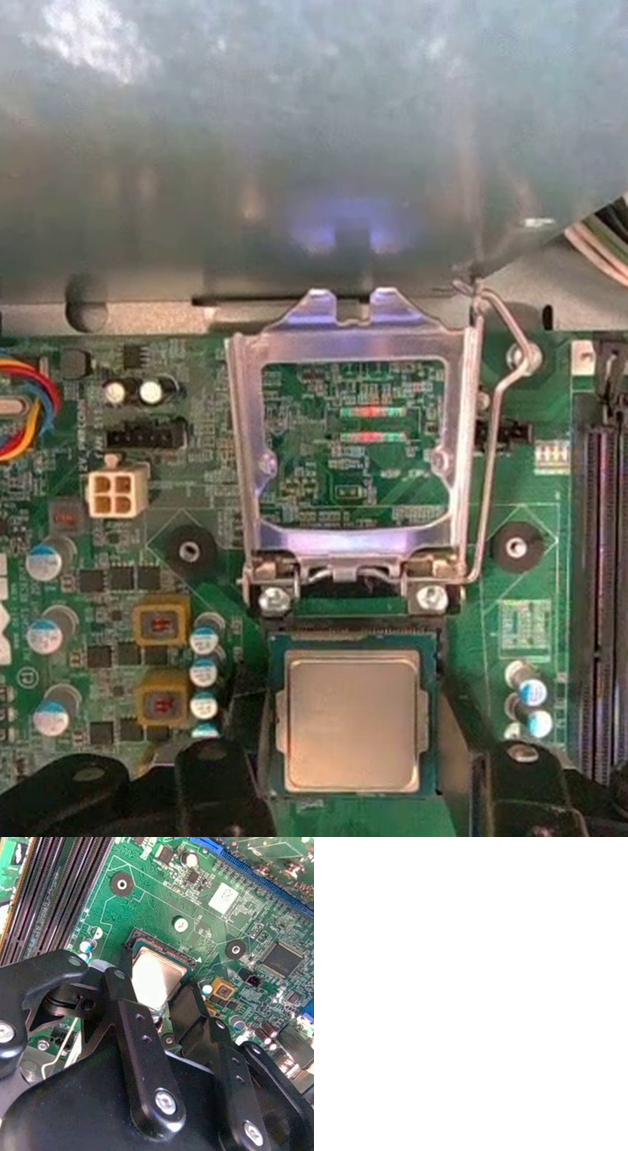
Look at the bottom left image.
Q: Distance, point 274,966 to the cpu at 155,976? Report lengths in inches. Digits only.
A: 2.9
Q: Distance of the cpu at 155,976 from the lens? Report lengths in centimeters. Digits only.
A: 15.2
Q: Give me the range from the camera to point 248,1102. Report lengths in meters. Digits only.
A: 0.082
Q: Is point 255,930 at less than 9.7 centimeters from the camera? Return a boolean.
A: False
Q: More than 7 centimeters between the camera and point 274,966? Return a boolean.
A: True
